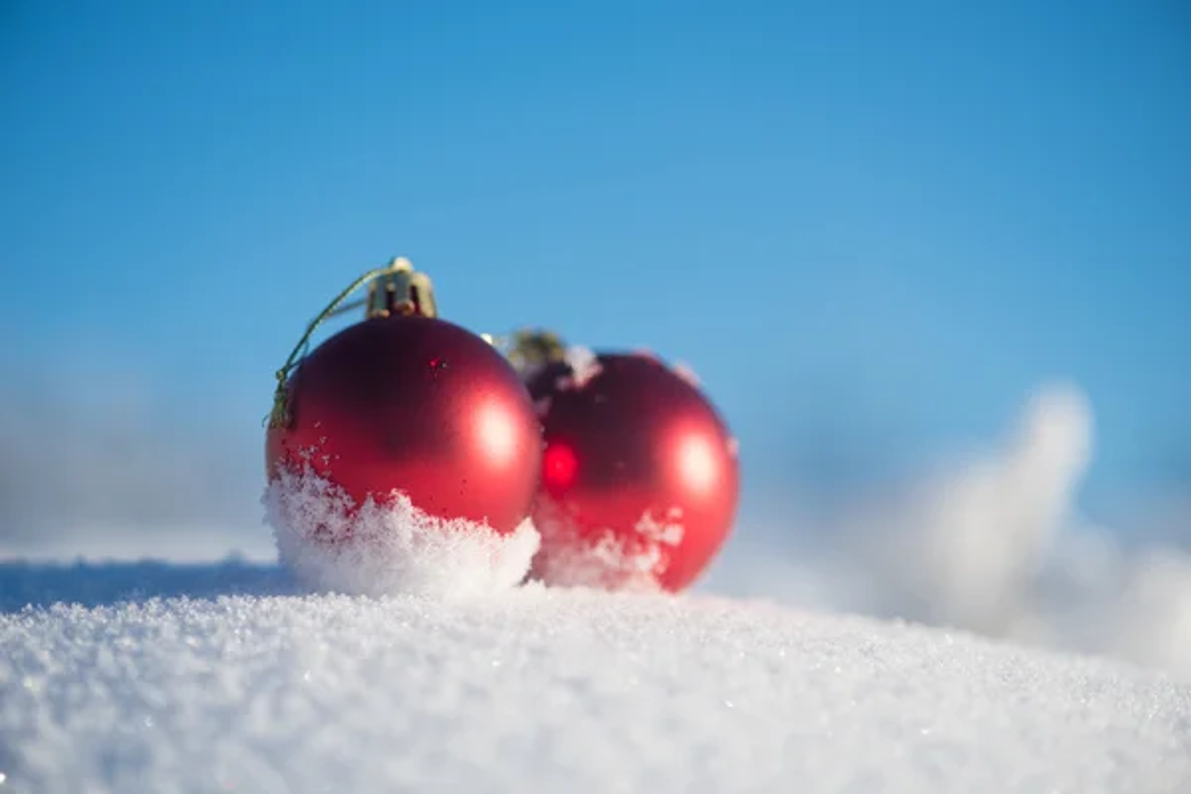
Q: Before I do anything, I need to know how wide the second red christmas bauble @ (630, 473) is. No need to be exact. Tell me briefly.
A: Best guess: 6 cm.
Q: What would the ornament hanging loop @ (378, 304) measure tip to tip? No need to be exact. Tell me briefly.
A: Best guess, 5 cm.
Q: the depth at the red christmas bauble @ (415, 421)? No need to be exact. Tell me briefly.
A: Estimated at 30 cm.
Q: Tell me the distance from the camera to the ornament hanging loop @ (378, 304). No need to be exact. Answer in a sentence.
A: The depth is 34 cm.
